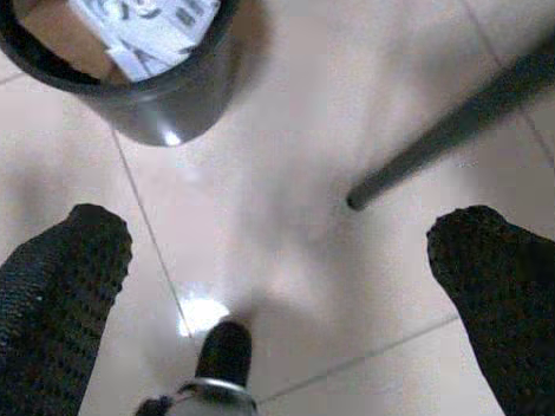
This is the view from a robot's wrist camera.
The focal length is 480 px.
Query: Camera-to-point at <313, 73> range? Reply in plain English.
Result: In camera coordinates, the point at <313, 73> has a depth of 674 mm.
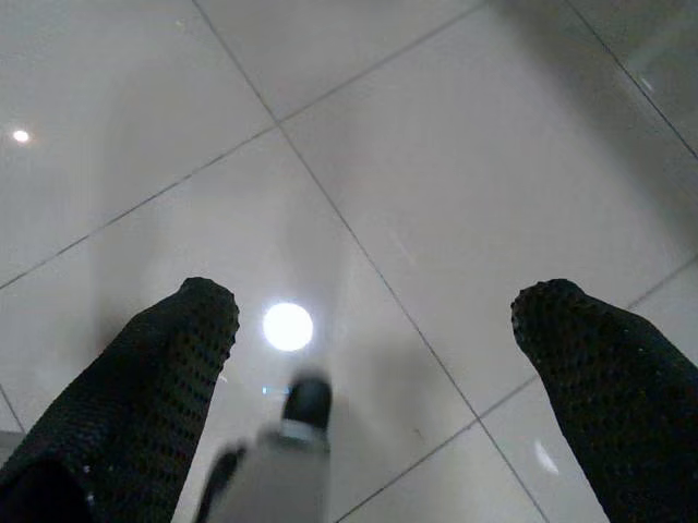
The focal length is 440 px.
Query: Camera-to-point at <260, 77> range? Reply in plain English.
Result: In camera coordinates, the point at <260, 77> has a depth of 702 mm.
